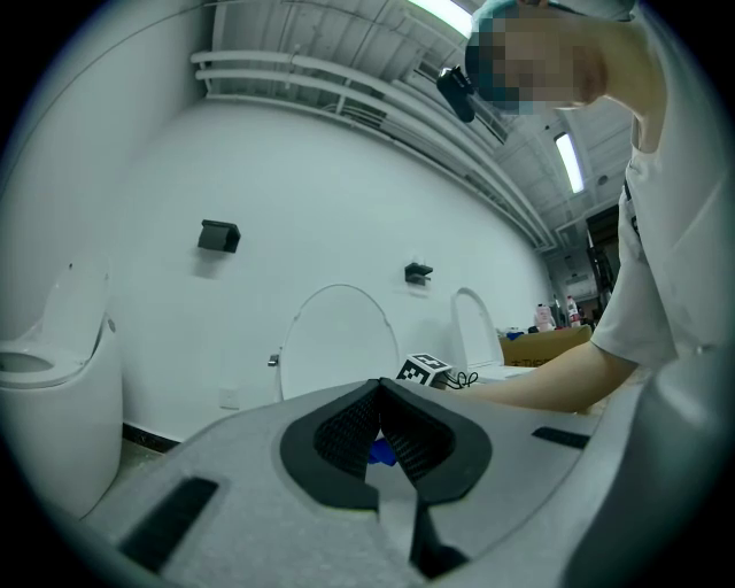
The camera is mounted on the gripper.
the spot at pixel 414,204 observed depth:
1.315 meters
the spot at pixel 525,343 z distance from camera:
0.987 meters
farther-by the raised lid at 337,338 vs the spot at pixel 404,366:
0.224 meters
camera-to-spot at pixel 254,264 distance:
0.719 meters
viewer distance to the spot at pixel 304,374:
0.423 meters
